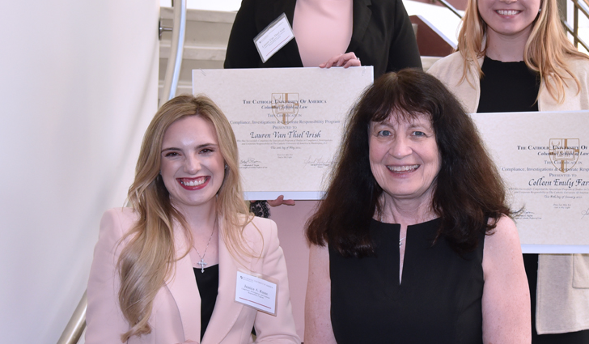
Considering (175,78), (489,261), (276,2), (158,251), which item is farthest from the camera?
(175,78)

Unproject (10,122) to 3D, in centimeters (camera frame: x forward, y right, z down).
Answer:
(185, -68, -12)

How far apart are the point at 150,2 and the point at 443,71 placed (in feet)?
4.39

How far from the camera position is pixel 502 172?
1.80m

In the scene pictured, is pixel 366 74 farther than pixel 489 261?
Yes

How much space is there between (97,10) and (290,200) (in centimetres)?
88

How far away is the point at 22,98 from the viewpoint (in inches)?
74.7

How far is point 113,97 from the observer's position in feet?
8.23

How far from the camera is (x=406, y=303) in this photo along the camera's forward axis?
1.47 metres

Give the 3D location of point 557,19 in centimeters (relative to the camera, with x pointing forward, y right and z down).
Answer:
(189, 70, -40)

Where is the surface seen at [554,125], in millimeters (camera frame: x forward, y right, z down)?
(1746, 632, -114)

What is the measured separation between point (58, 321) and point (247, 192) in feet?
2.18

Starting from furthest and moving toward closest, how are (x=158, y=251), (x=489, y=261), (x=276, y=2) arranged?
1. (x=276, y=2)
2. (x=158, y=251)
3. (x=489, y=261)

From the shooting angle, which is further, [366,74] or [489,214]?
[366,74]

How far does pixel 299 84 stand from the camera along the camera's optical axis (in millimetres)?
1979

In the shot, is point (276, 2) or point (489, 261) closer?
point (489, 261)

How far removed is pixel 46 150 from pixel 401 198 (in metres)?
1.02

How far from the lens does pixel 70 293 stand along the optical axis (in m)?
2.21

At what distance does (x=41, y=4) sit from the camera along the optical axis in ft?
6.54

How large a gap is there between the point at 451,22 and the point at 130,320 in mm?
5618

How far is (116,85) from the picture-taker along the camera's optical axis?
8.32ft

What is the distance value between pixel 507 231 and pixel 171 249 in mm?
780

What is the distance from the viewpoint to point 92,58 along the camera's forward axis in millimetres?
2320
